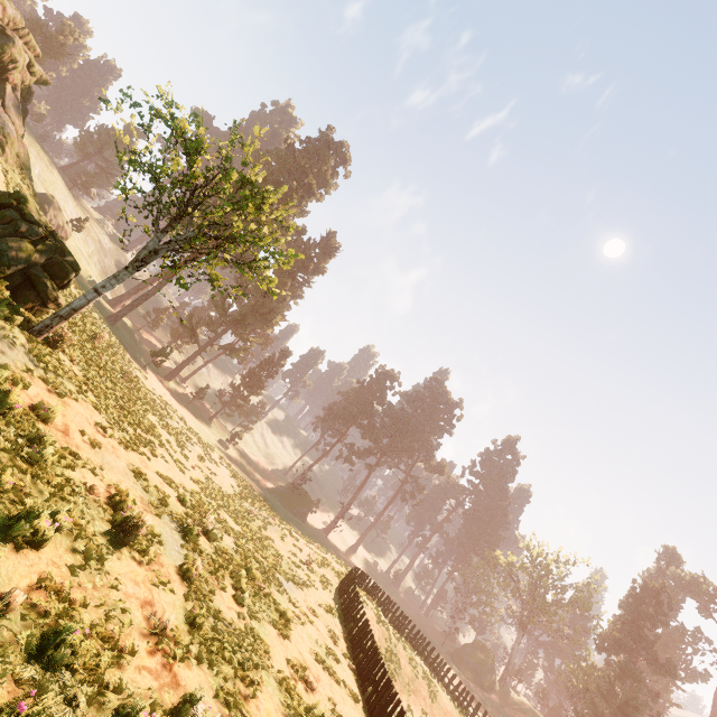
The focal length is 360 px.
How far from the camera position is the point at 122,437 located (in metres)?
12.8

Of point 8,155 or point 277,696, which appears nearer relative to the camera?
point 277,696

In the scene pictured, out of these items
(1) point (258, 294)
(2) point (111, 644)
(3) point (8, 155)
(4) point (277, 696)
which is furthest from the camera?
(1) point (258, 294)

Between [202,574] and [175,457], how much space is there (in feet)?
43.9

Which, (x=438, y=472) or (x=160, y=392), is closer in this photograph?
(x=160, y=392)

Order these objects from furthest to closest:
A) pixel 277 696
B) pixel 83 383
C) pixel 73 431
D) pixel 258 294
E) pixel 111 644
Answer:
pixel 258 294, pixel 83 383, pixel 73 431, pixel 277 696, pixel 111 644

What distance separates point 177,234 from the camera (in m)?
13.4

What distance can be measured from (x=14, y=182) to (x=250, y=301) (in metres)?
27.6

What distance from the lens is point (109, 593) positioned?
19.6ft

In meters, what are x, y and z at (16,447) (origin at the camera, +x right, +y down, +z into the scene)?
(-6.49, 1.69, 6.80)

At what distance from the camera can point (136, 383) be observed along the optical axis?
2397cm

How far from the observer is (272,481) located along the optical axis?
6406 centimetres

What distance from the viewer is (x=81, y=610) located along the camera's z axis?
511 centimetres

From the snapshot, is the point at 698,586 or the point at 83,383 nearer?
the point at 83,383

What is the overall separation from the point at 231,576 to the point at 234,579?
0.15 meters

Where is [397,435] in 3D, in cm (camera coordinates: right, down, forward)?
(713, 1415, 6612)

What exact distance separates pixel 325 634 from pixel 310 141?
60442mm

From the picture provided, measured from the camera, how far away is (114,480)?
9.62 m

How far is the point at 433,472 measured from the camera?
2731 inches

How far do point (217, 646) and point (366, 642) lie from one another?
37.3ft

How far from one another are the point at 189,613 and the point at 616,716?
6029 centimetres

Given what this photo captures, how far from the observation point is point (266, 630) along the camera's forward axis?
33.0ft

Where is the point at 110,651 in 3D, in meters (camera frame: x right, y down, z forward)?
(-3.40, 4.02, 4.92)
